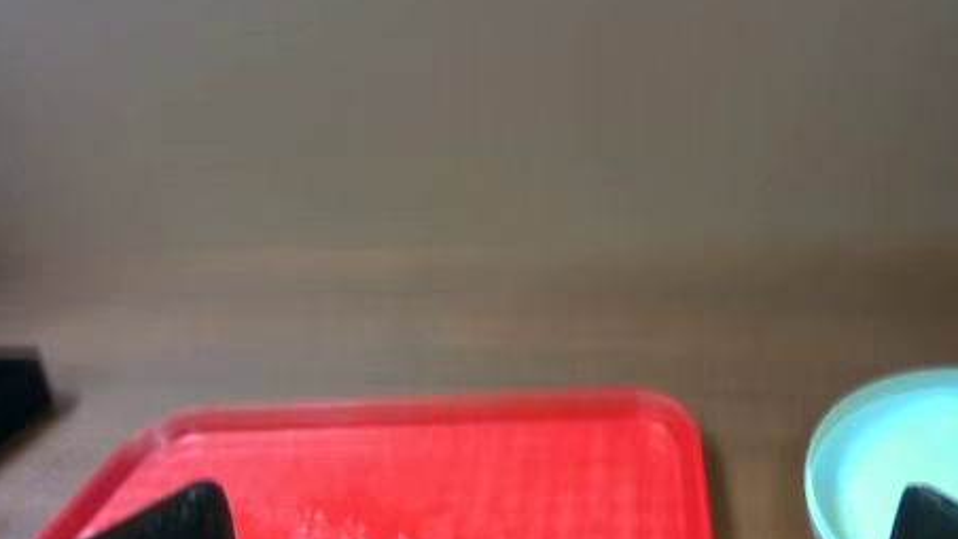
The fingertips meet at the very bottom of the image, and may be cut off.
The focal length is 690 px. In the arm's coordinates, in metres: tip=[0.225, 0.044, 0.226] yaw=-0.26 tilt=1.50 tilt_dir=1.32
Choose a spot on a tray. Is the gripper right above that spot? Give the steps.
Tray: at (463, 520)
Going straight down, the gripper lands: below the image
Gap right in the image ≈ -0.089 m
Gap up in the image ≈ 0.211 m
Image right, in the arm's axes = (cos(yaw), sin(yaw)) = (cos(-0.26), sin(-0.26)) = (0.966, -0.257)
Image up, in the arm's axes = (-sin(yaw), cos(yaw)) = (0.257, 0.966)
Move = gap right * image right + gap up * image up = -0.089 * (0.966, -0.257) + 0.211 * (0.257, 0.966) = (-0.032, 0.227) m
New position = tip + move = (0.225, 0.044) + (-0.032, 0.227) = (0.193, 0.271) m
Distance to move = sqrt((-0.032)^2 + 0.227^2) = 0.229 m
Lined up (within 0.02 m)? 0.229 >= 0.02, so no
